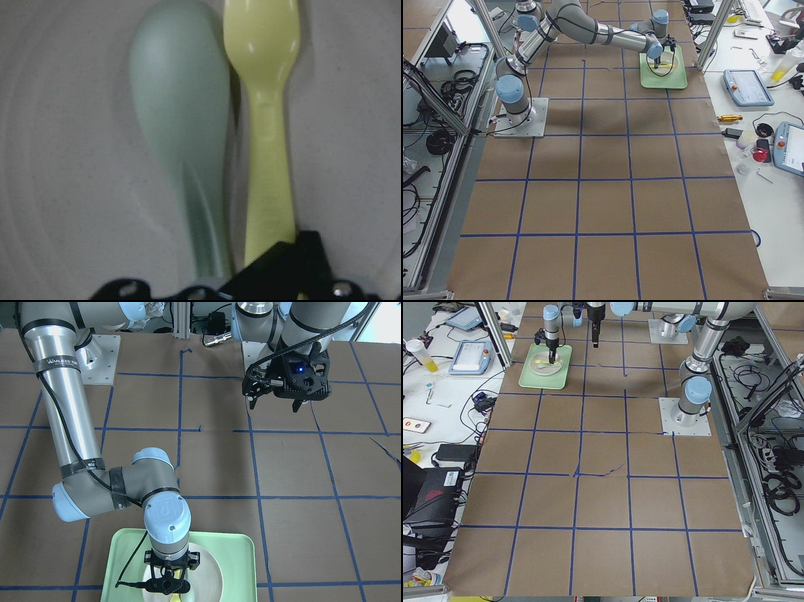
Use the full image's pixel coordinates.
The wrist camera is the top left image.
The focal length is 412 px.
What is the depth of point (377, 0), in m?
0.151
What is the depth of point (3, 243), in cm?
14.9
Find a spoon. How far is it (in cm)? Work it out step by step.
Pixel: (179, 99)
Opposite edges: (166, 1), (216, 279)
Size in pixels = √((216 − 166)² + (279 − 1)²) = 282 px
Physical size ≈ 10.4 cm
Distance from the camera = focal length × physical size ÷ size in pixels = 412 × 10.4 ÷ 282 = 15.2 cm
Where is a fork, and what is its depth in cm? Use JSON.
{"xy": [262, 73], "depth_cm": 14.5}
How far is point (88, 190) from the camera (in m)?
0.155
